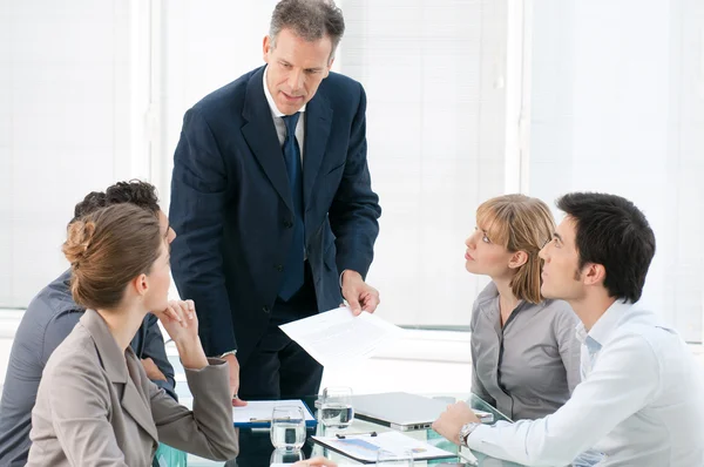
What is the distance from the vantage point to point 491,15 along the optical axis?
7914mm

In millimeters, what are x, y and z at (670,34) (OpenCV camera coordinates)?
(1454, -908, 7593)

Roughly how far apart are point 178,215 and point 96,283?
4.73 ft

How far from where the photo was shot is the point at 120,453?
2.93 metres

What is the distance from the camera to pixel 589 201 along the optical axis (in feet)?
12.9

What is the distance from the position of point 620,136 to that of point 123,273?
4895 mm

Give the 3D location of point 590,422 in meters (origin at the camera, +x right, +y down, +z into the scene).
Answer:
(0.50, 0.40, 3.52)

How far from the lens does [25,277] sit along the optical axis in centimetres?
886

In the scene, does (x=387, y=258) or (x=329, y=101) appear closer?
(x=329, y=101)

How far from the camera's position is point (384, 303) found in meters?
8.30

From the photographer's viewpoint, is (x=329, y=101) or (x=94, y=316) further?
(x=329, y=101)

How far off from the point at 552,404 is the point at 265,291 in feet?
2.88

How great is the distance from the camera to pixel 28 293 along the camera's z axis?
8.88 metres

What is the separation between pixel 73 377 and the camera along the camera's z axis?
117 inches

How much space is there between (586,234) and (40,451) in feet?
4.85

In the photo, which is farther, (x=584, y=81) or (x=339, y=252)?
(x=584, y=81)

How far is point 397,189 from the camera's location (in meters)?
8.19

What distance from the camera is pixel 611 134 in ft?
25.4

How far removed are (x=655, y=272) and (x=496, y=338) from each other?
292cm

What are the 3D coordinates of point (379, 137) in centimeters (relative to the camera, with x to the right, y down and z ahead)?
(14, -47, 819)

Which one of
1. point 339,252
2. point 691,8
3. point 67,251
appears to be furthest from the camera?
point 691,8

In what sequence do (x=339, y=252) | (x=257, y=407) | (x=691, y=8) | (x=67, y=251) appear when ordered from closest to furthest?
(x=67, y=251) → (x=257, y=407) → (x=339, y=252) → (x=691, y=8)

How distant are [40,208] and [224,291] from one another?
176 inches
